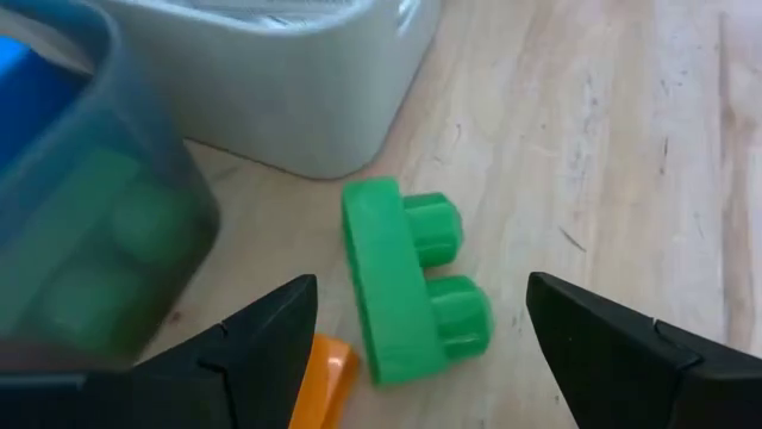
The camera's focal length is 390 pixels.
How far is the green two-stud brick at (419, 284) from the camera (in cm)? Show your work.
Real span ~ 5.6 cm
Endpoints: (402, 197), (436, 372)
Apparent span = sqrt((436 - 402)**2 + (372 - 197)**2) = 178 px
Distance = focal length * real span / apparent span = 390 * 5.6 / 178 = 12.3 cm
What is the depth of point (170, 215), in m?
0.130
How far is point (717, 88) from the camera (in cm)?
19.2
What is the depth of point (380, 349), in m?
0.108
